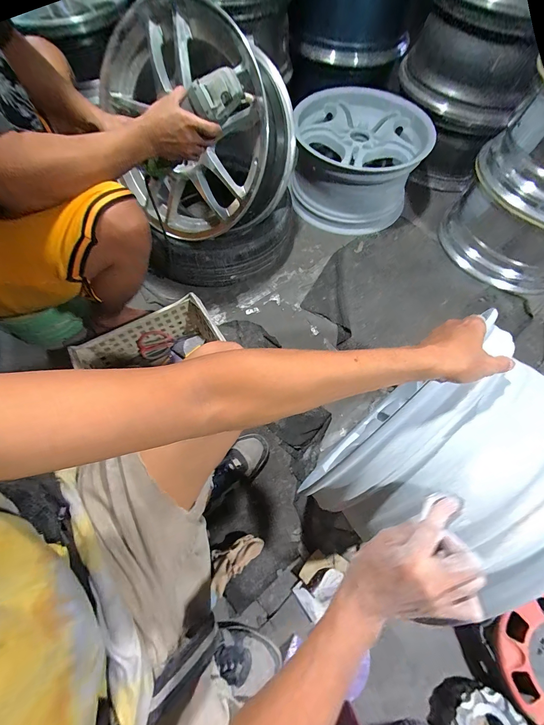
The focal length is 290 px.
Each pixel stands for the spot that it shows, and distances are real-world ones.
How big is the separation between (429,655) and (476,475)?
0.509 meters

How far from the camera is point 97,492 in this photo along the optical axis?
0.362 meters

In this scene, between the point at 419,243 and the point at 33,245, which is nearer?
the point at 33,245

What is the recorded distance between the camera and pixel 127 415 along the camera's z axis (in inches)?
8.40

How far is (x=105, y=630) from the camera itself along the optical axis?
1.021ft

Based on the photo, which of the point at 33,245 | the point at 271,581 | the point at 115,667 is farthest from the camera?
the point at 271,581

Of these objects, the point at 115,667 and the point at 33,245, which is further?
the point at 33,245

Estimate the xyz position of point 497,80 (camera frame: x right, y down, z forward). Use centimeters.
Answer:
(74.5, -93.0, 96.9)

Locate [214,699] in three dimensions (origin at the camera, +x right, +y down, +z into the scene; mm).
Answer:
(-74, 439, 382)

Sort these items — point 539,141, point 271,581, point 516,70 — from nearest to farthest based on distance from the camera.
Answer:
point 271,581, point 539,141, point 516,70

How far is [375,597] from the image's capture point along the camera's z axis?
1.012 ft

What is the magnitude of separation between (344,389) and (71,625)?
29.8 centimetres

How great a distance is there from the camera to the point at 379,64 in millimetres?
1187

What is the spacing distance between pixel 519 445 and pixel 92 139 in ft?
2.353

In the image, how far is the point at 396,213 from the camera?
1096 mm

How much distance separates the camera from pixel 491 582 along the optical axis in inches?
12.29

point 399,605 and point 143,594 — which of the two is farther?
point 143,594

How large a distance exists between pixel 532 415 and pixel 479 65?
1268mm

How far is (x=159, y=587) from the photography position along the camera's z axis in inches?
14.21

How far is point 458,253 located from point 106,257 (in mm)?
1152

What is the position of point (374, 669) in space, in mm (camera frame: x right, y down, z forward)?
(201, 602, 576)

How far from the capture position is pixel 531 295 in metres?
0.946

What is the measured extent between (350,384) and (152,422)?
0.600 ft
